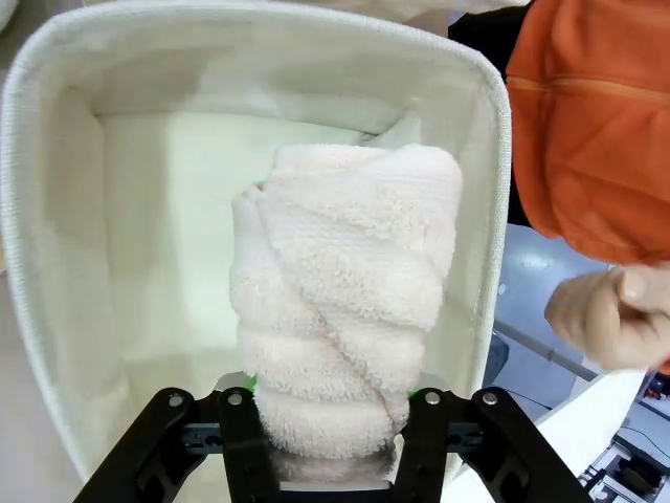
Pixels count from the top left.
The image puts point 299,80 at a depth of 6.9 inches.
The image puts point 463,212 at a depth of 8.0 inches.
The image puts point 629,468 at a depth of 100.9 inches.
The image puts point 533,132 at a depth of 16.4 inches.
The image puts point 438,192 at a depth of 3.9 inches.
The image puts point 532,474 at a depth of 2.9 inches.
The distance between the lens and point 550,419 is 23.2 inches.
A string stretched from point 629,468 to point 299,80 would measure 173.9 inches.
